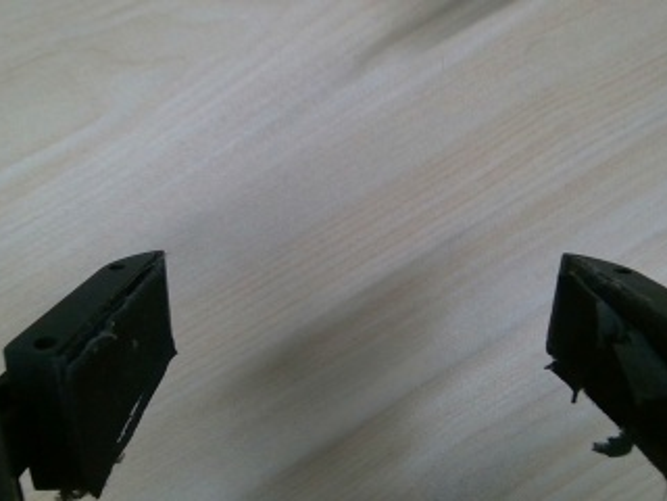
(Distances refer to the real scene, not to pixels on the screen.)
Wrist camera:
Operator: Report the point-to-point distance between the spot at x=438, y=78 and the spot at x=528, y=266.
Robot: 6.8 centimeters
Operator: Distance of the spot at x=274, y=339 from the lens?
Robot: 14.0 centimeters
Operator: How far apart are the spot at x=288, y=230 and the spot at x=482, y=105 in real space, point to point?
Robot: 7.6 centimeters
Operator: Along the viewing direction, how far away is the spot at x=528, y=266?
Robot: 14.6 centimeters
Operator: What is the depth value of the spot at x=438, y=78?
Robot: 15.2 centimeters
